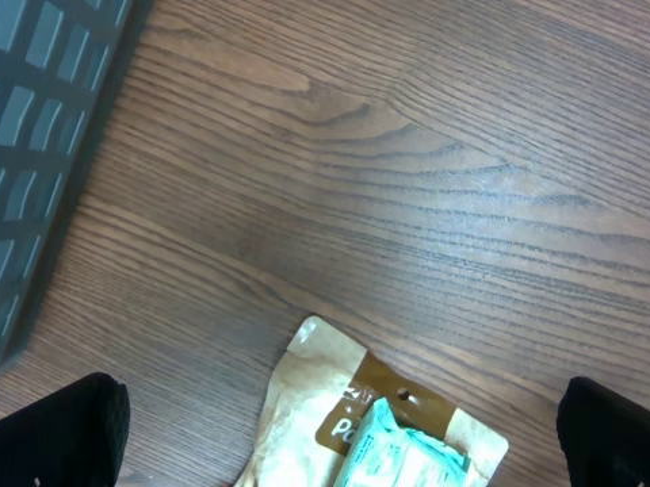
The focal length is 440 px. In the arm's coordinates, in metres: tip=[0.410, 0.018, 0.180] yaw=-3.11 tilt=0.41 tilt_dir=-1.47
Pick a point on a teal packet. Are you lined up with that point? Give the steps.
Teal packet: pixel (398, 457)
Spot straight below the gripper: (340, 285)
Gap right in the image ~ 0.034 m
Gap up in the image ~ -0.094 m
Image right, in the arm's axes = (cos(yaw), sin(yaw)) = (cos(-3.11), sin(-3.11)) = (-1.000, -0.032)
Image up, in the arm's axes = (-sin(yaw), cos(yaw)) = (0.032, -1.000)
Move = gap right * image right + gap up * image up = 0.034 * (-1.000, -0.032) + (-0.094) * (0.032, -1.000) = (-0.037, 0.093) m
New position = tip + move = (0.410, 0.018) + (-0.037, 0.093) = (0.373, 0.111) m
Distance to move = sqrt((-0.037)**2 + 0.093**2) = 0.100 m
Lined up (within 0.02 m)? 0.100 >= 0.02, so no
